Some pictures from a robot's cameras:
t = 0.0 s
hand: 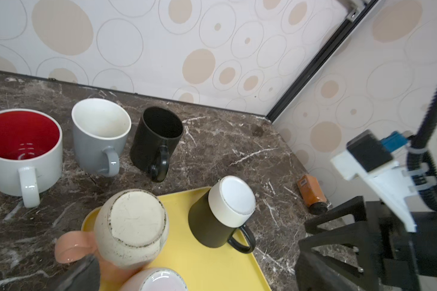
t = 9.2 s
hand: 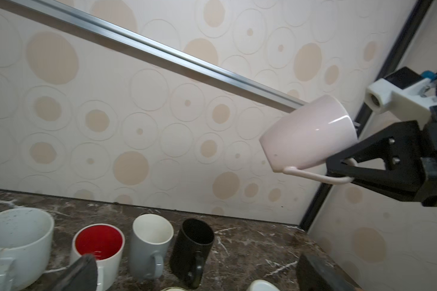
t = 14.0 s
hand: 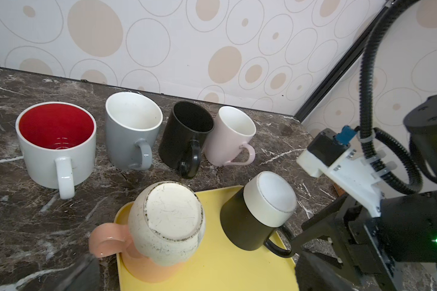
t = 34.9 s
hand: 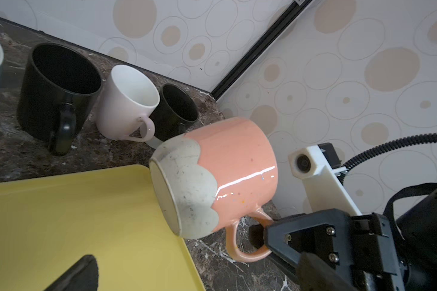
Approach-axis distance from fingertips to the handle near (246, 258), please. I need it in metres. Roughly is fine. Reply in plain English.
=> About 0.05 meters.
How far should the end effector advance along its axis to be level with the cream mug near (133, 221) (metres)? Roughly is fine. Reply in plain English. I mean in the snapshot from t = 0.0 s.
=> Roughly 0.12 meters.
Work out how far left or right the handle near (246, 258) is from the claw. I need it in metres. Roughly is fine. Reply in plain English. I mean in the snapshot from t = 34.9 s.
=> About 0.04 meters to the right, I think.
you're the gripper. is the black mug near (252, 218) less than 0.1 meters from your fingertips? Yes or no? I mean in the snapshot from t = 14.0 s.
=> No
